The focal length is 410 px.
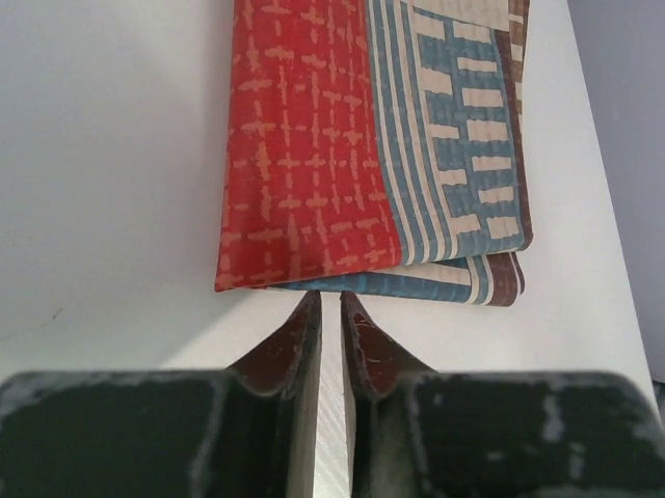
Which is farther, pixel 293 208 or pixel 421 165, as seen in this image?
pixel 421 165

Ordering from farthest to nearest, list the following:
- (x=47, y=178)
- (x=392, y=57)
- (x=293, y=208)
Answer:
(x=392, y=57) → (x=293, y=208) → (x=47, y=178)

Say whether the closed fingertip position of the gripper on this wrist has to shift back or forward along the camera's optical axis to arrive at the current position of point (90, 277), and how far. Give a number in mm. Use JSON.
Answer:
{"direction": "back", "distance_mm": 25}

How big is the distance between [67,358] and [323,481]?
0.117 m

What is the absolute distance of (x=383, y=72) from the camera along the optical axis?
0.186 m

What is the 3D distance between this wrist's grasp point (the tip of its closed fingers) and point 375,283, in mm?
38

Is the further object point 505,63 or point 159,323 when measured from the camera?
point 505,63

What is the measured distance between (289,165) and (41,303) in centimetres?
8.8

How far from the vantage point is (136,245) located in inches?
5.18

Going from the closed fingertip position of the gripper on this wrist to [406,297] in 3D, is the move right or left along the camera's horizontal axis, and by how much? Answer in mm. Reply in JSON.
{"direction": "right", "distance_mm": 37}

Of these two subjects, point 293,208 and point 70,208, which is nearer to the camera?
point 70,208

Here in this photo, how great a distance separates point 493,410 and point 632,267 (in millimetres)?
519

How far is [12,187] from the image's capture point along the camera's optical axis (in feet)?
0.369

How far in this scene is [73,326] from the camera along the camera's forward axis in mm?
121

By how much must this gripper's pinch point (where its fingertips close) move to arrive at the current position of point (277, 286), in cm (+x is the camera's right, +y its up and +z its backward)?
(-2.0, 0.5, -0.4)

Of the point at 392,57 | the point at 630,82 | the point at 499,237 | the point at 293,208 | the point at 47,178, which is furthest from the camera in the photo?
the point at 630,82

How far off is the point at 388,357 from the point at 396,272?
10.6 centimetres

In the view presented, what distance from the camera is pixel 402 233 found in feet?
0.602

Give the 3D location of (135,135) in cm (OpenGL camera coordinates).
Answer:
(-6.5, 3.7, -13.1)

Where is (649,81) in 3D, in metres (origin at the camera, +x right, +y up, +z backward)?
(0.274, 0.147, -0.350)

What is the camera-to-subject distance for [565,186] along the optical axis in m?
0.312

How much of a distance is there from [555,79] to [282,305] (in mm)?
277

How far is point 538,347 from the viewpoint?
0.289 meters

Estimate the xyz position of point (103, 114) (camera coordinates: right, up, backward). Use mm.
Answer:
(-73, 42, -126)

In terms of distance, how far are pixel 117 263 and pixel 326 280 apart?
0.253 ft

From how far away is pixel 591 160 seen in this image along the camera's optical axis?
1.113ft

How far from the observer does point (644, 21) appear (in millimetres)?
331
